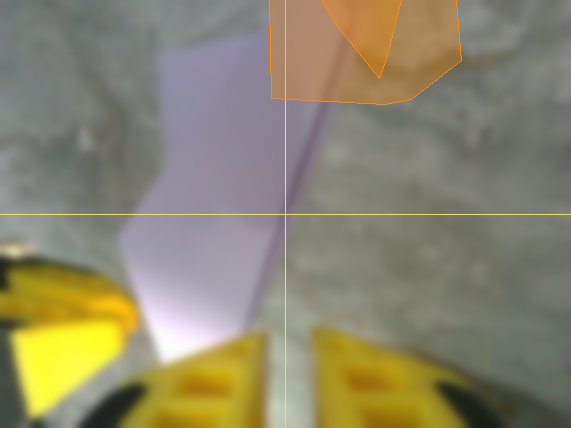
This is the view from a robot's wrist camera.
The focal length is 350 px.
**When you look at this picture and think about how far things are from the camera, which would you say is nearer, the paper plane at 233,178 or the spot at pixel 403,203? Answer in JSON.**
{"value": "spot at pixel 403,203"}

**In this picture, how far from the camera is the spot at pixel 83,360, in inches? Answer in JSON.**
{"value_in": 5.4}

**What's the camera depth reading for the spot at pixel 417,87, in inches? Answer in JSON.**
{"value_in": 3.3}

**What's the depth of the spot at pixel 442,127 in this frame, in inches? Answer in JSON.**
{"value_in": 3.2}

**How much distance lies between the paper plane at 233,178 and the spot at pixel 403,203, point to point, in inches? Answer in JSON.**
{"value_in": 2.6}

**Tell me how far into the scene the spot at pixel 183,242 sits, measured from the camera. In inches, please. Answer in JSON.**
{"value_in": 6.3}

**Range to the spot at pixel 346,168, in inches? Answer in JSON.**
{"value_in": 3.9}

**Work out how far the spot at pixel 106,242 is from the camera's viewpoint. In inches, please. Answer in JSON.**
{"value_in": 8.6}

